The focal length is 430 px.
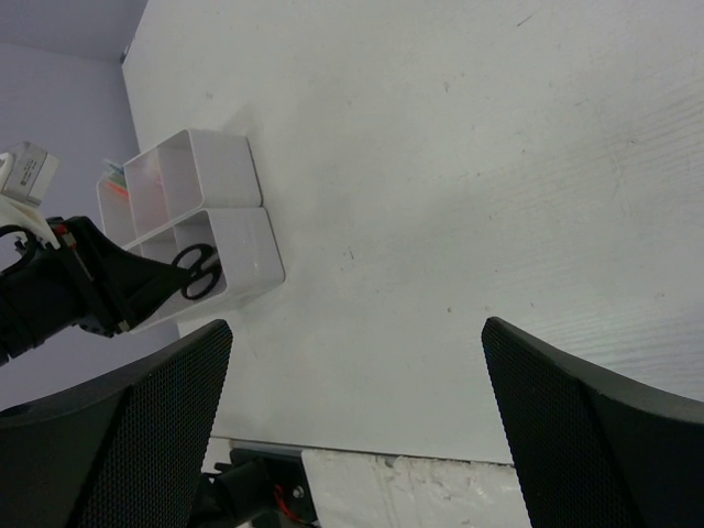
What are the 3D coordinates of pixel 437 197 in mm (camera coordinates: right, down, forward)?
(56, -54, 318)

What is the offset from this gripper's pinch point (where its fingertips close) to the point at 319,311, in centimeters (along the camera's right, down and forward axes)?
(-4.1, 2.4, 29.4)

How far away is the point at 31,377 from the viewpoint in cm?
65.2

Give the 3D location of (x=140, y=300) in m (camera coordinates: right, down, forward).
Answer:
(-0.193, 0.026, 0.377)

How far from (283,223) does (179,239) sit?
112mm

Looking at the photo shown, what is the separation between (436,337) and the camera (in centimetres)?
33.5

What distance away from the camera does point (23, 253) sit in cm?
33.5

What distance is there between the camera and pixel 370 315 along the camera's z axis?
387mm

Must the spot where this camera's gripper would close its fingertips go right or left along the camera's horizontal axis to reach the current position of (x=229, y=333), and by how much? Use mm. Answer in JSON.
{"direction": "left", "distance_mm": 45}

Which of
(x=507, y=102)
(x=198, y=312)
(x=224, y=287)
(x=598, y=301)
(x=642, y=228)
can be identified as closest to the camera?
(x=642, y=228)

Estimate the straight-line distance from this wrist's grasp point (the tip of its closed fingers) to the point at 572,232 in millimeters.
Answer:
165

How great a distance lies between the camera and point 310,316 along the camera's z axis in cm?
45.6

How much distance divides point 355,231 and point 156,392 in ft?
0.988

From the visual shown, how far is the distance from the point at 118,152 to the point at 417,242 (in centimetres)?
72.1

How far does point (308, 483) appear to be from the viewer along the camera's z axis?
0.483 meters

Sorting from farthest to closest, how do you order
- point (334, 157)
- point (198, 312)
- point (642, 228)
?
point (198, 312)
point (334, 157)
point (642, 228)

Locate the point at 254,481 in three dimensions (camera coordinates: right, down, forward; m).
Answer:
(-0.129, 0.255, 0.521)

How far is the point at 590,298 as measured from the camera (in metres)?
0.247

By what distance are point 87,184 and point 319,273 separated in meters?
0.578

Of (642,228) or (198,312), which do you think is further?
(198,312)

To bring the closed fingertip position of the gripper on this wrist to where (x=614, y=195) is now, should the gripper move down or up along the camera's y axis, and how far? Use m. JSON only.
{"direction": "up", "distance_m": 0.059}

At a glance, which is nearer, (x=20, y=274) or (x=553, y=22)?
(x=553, y=22)

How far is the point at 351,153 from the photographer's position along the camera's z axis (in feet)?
1.248

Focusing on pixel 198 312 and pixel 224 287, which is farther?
pixel 198 312

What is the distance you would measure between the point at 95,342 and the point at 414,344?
610 mm

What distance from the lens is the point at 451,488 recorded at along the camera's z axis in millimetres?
334

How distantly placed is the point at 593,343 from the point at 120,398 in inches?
9.71
